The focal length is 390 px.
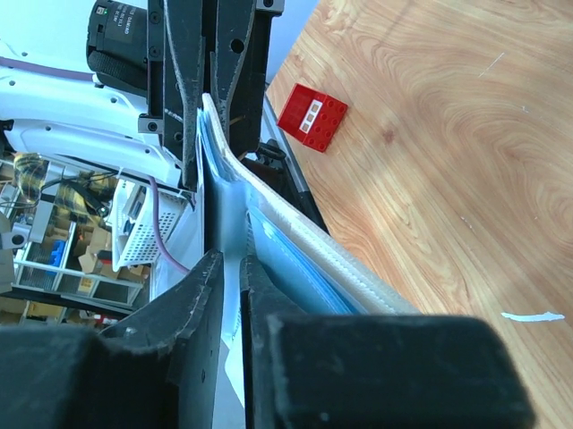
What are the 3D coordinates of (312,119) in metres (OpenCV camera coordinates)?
(0.031, -0.117, 0.478)

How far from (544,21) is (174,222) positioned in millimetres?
801

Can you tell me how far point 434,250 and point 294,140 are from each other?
0.295 meters

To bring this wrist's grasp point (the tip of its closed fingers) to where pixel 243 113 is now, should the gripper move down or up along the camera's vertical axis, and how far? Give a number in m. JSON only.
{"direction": "up", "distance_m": 0.078}

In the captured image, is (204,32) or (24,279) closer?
(204,32)

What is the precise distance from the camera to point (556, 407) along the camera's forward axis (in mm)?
224

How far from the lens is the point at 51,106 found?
1.112 ft

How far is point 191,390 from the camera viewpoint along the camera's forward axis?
2.85 inches

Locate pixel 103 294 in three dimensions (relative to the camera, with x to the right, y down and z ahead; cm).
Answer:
(-199.9, 87.6, 400.2)

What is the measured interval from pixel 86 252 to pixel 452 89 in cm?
423.2

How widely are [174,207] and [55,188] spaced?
0.262 metres

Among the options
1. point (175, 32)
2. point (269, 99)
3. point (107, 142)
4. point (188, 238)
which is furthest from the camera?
point (188, 238)

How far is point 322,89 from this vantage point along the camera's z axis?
52.9 centimetres

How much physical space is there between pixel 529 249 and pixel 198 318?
0.246 meters

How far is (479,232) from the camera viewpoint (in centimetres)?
28.9

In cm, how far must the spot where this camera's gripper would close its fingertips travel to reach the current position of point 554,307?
20.1

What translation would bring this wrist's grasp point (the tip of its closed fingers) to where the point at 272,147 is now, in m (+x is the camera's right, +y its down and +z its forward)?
(-0.001, -0.119, 0.433)

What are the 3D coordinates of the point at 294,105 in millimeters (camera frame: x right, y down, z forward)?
(9, -143, 506)

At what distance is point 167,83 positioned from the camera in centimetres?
21.8

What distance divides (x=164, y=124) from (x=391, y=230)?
223 mm

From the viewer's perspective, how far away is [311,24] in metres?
0.618

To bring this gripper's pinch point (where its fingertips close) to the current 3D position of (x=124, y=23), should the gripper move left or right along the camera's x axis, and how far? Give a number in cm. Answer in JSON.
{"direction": "left", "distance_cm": 9.8}

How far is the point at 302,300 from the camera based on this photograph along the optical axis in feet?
0.379

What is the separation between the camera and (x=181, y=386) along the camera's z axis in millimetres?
61

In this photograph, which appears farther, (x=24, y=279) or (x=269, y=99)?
(x=24, y=279)

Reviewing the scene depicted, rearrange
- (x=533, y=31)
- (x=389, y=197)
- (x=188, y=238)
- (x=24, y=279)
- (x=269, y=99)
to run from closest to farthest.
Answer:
(x=533, y=31) < (x=389, y=197) < (x=269, y=99) < (x=188, y=238) < (x=24, y=279)

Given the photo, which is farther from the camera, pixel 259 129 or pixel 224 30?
pixel 259 129
